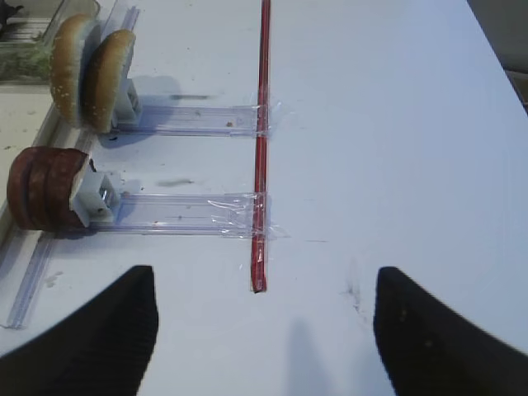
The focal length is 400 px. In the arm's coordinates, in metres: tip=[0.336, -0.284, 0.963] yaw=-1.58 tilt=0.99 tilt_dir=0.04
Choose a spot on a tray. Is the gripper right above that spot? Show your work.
Tray: pixel (16, 107)
Where the gripper would land: (282, 391)
Error right in the picture: about -0.259 m
Error up in the picture: about 0.254 m
Picture right, in the arm's axes = (cos(yaw), sin(yaw)) = (cos(-1.58), sin(-1.58)) = (-0.009, -1.000)
Picture up, in the arm's axes = (-sin(yaw), cos(yaw)) = (1.000, -0.009)
Move = error right * picture right + error up * picture up = -0.259 * (-0.009, -1.000) + 0.254 * (1.000, -0.009) = (0.256, 0.257) m
Target = tip + move = (0.336, -0.284) + (0.256, 0.257) = (0.592, -0.027) m
Length of the move = sqrt(0.256^2 + 0.257^2) = 0.363 m
Lined up (within 0.02 m)? 0.363 >= 0.02, so no
